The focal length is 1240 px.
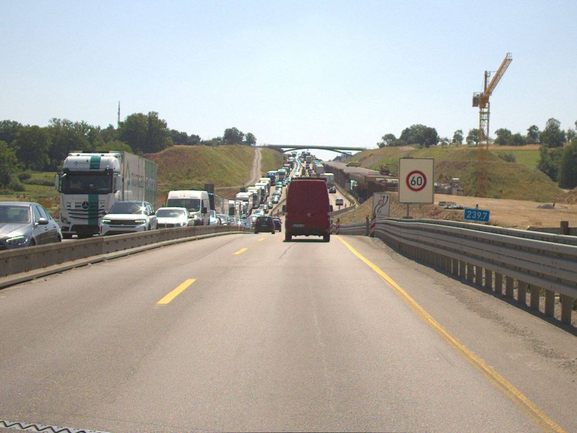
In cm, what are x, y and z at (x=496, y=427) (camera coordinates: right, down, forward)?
(144, 145, 854)

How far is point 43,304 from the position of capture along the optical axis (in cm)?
1731

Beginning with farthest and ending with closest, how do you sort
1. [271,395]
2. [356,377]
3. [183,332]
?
1. [183,332]
2. [356,377]
3. [271,395]

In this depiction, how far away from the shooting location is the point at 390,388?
405 inches

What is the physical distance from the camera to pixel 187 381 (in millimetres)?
10466

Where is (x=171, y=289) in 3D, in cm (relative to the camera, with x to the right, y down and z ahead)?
(-190, 119, 2017)

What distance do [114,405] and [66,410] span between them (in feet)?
1.27

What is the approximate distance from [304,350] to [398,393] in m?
2.91

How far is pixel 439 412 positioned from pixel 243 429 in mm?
1636

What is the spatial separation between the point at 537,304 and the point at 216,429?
11609mm

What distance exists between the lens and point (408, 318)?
646 inches

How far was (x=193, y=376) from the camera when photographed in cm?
1075

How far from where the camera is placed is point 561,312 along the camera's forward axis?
1711 cm

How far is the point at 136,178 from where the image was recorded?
58.8 meters

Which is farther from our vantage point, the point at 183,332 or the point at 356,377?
the point at 183,332

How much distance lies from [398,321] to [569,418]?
7062mm

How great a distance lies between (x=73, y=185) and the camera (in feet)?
185

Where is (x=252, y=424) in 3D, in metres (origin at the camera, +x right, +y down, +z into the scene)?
(-0.24, 1.41, 8.42)

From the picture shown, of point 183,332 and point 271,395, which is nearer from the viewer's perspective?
point 271,395

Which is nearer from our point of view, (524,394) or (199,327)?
(524,394)

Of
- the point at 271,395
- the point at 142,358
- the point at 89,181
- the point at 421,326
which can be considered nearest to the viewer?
the point at 271,395

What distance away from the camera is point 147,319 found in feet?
50.9

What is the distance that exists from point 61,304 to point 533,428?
1016 cm
